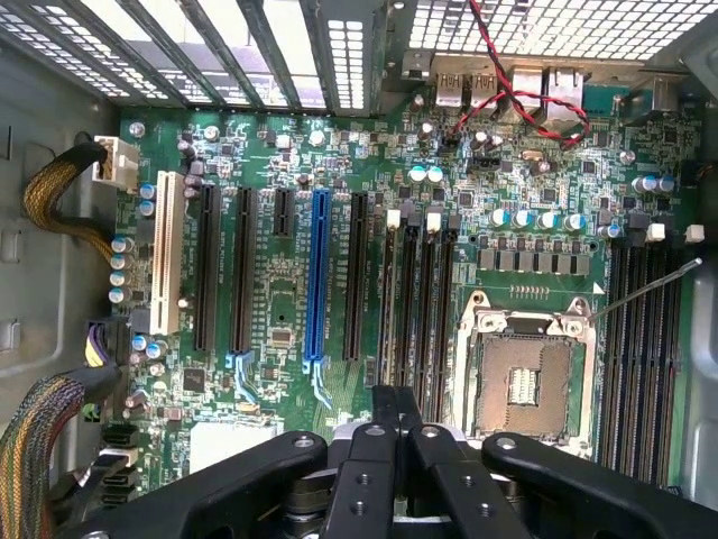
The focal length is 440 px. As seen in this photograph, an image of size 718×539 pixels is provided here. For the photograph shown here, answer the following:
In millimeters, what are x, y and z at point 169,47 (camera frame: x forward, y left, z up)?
(175, 76, 91)

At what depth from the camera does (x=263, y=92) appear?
220 mm

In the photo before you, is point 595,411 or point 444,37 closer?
point 444,37

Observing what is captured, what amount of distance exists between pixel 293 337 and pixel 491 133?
6.18 inches

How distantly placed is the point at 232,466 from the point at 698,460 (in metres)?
0.259

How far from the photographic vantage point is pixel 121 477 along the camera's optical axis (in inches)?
9.46

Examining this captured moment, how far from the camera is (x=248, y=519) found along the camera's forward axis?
0.296ft

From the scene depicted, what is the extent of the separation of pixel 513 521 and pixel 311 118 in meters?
0.219

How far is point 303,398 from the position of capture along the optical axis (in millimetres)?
246

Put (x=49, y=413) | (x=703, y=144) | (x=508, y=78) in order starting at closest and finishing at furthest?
(x=49, y=413), (x=508, y=78), (x=703, y=144)

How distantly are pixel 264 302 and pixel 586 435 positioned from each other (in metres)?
0.193

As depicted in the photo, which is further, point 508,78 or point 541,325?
point 541,325

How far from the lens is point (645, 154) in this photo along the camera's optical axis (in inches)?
9.52

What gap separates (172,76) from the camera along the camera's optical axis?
0.204m

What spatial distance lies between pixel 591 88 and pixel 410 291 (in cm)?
14.3

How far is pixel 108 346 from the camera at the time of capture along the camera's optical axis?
221 mm

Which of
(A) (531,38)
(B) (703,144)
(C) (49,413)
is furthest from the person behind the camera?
(B) (703,144)

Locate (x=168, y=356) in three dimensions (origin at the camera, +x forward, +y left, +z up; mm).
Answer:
(246, 106, -46)

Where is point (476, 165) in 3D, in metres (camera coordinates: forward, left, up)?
(0.233, -0.062, 0.058)

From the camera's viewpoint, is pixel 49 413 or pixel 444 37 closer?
pixel 49 413

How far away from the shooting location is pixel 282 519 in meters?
0.099

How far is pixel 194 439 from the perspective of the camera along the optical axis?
0.785 feet

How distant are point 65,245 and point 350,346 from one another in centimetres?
15.3
